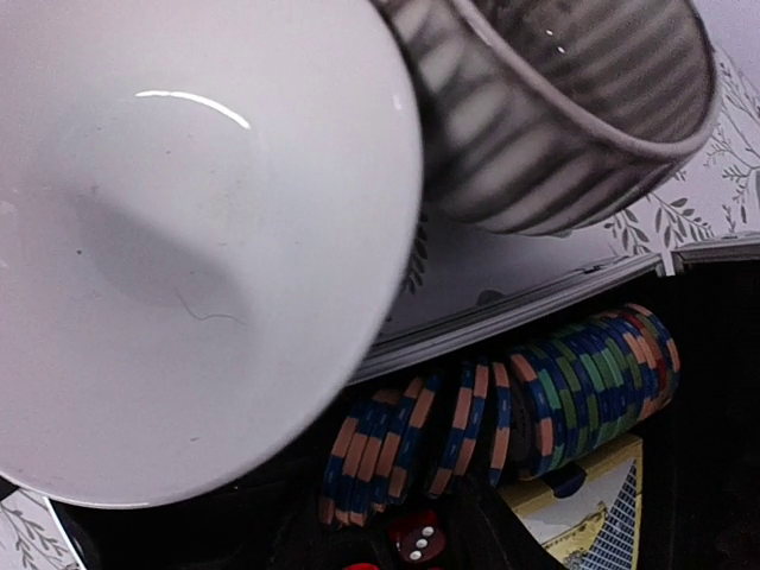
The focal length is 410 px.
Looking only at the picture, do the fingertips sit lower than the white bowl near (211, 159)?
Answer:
Yes.
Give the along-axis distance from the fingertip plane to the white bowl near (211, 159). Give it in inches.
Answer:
1.7 in forward.
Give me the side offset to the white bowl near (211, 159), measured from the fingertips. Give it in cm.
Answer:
Maybe 4.7 cm to the left.
